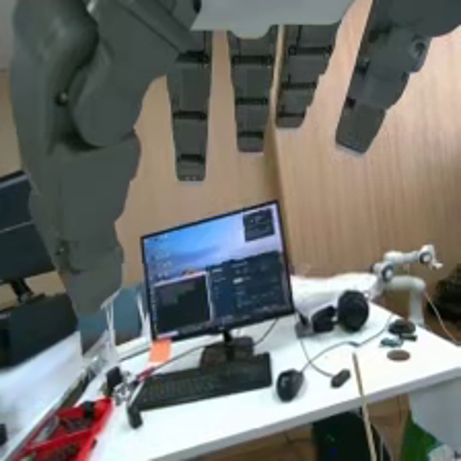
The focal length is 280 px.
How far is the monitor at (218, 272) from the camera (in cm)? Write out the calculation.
Physical size: about 52.7 cm
Edges: (147, 284), (287, 261)
Apparent size = sqrt((287 - 147)^2 + (284 - 261)^2) = 142 px
Depth = focal length * physical size / apparent size = 280 * 52.7 / 142 = 103.9 cm
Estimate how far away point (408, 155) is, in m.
2.656
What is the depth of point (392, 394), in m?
0.676
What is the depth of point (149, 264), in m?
1.074
